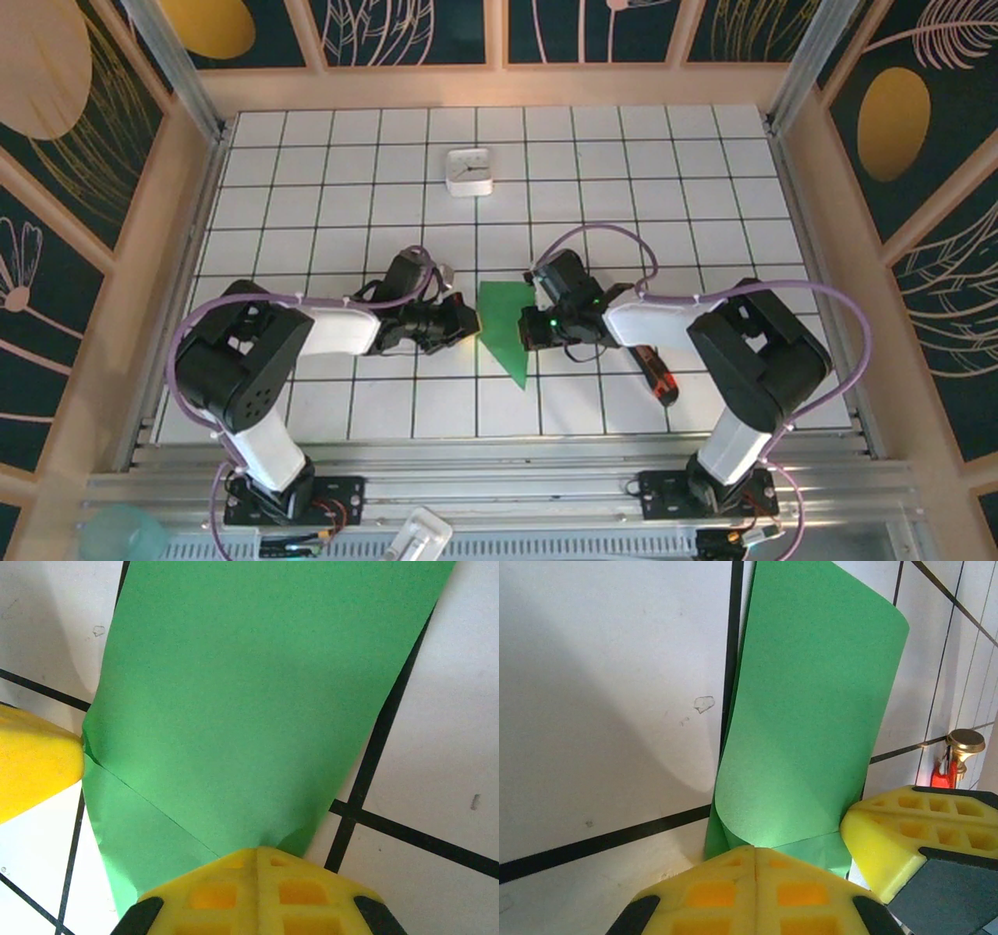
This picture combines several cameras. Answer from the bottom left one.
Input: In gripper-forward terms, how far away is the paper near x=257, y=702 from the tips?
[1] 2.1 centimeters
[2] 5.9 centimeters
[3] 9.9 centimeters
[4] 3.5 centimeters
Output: 1
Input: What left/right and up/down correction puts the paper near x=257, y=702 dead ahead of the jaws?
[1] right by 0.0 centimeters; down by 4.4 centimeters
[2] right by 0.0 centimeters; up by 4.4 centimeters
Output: 2
